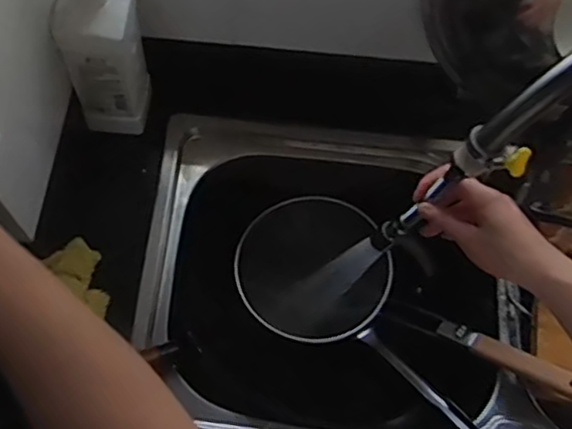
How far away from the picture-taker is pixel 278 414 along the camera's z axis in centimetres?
72.6

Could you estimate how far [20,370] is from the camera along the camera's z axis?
0.389 m

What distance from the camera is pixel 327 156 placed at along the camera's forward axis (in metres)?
0.860

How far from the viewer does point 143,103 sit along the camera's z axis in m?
0.757

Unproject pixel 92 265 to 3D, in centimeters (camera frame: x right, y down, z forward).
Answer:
(-23.2, 6.1, 71.9)

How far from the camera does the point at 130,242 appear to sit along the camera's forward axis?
78.2 centimetres

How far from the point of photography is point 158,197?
2.582ft

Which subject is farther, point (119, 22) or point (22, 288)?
point (119, 22)

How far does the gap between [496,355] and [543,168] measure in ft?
0.722

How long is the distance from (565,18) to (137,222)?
52.4cm

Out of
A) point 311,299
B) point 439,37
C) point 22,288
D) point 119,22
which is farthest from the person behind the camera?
point 311,299

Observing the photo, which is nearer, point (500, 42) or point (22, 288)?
point (22, 288)

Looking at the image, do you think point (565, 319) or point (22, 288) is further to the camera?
point (565, 319)

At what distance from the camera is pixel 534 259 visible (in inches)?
21.04

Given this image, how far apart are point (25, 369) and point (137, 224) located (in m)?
0.408

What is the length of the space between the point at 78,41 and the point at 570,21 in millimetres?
497

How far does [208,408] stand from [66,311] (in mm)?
341

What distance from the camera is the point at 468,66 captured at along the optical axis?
0.717m

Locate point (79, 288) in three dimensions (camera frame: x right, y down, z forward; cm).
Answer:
(-23.9, 8.7, 69.5)

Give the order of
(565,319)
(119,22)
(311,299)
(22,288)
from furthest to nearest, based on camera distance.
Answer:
(311,299)
(119,22)
(565,319)
(22,288)

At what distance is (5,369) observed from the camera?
0.385 m

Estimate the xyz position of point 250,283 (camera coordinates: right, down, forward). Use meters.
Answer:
(-0.053, 0.098, 0.883)

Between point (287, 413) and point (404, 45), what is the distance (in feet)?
1.462
